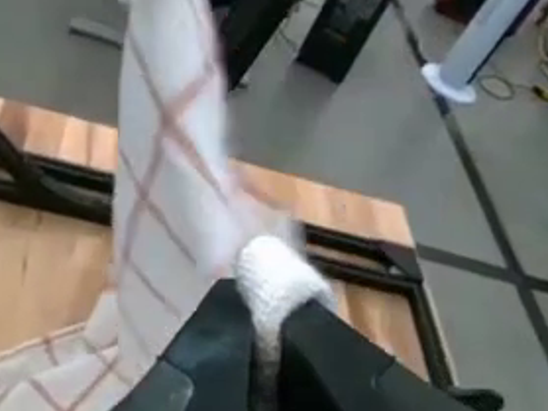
Is the spot at (52, 105) nearer the camera than the spot at (427, 6), or is it the reverse? The spot at (52, 105).
distance camera the spot at (385, 59)
A rough figure will do. Spell it out. Three hundred twenty-three centimetres.
If you measured straight from the spot at (52, 105) to the spot at (38, 56) with a ruler, what would you get? A rough figure will do. Spell it out. Twenty-eight centimetres.
Compare the depth of the spot at (38, 56) and the spot at (505, 162); which is closer to the camera? The spot at (38, 56).
